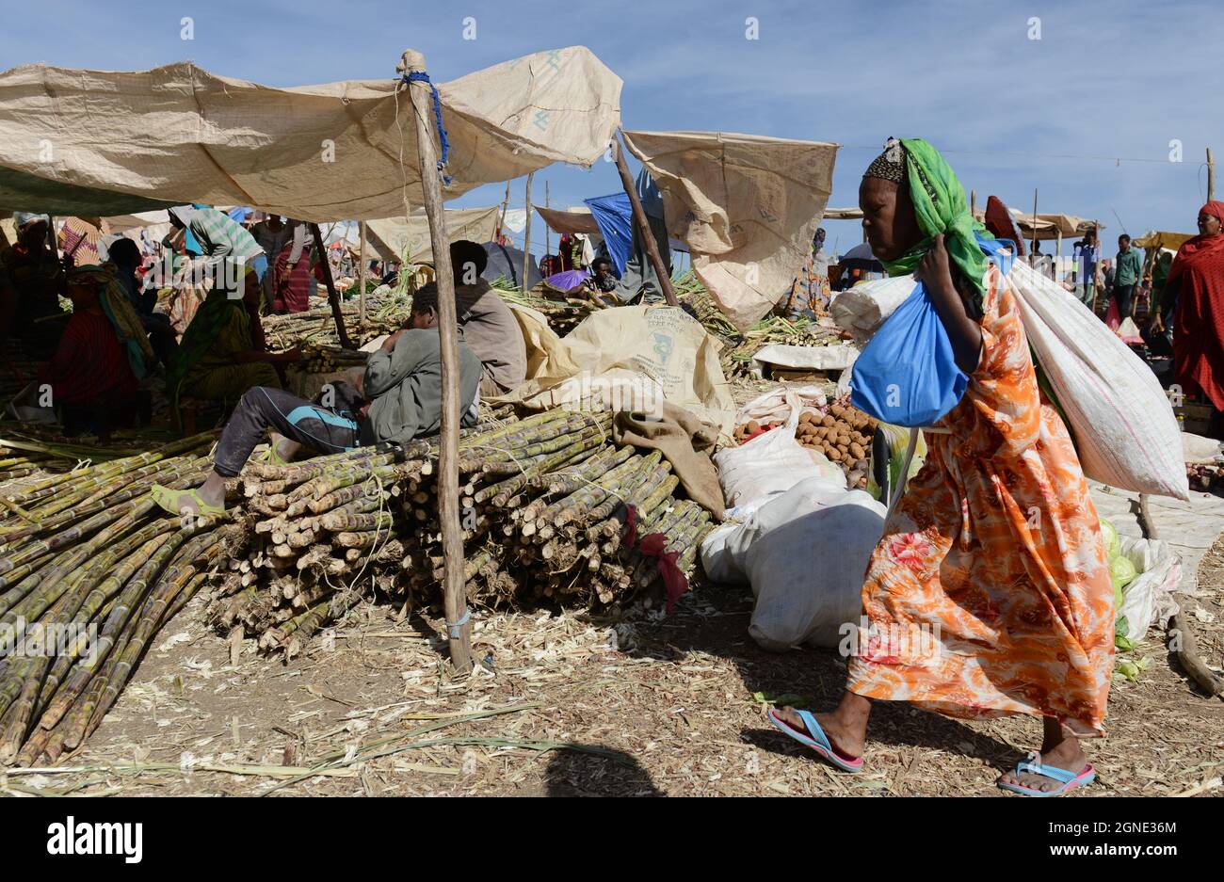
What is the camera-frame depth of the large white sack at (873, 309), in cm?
245.9
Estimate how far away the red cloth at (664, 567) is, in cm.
405.5
